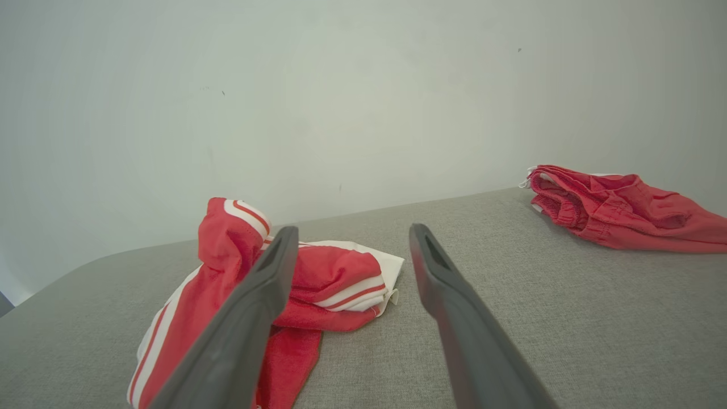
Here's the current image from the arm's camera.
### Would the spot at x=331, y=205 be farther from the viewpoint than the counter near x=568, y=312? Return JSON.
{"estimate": true}

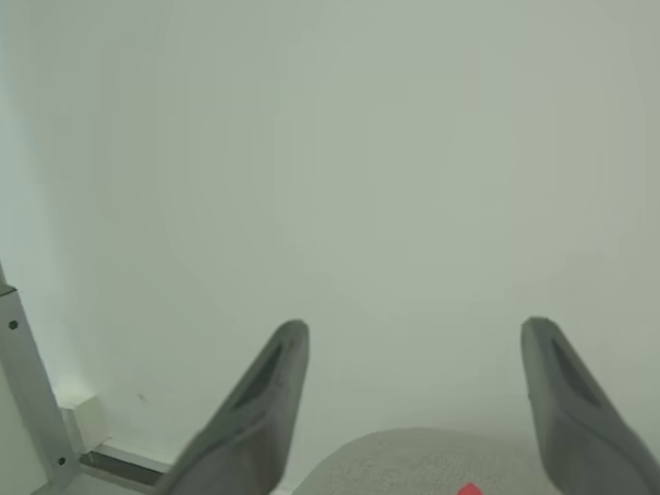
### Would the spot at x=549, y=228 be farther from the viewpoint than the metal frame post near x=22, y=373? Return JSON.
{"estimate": false}

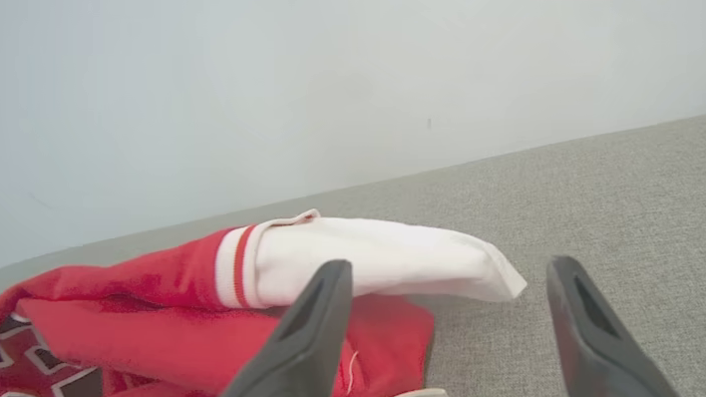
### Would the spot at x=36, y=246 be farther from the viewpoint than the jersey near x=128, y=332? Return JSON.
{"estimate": true}

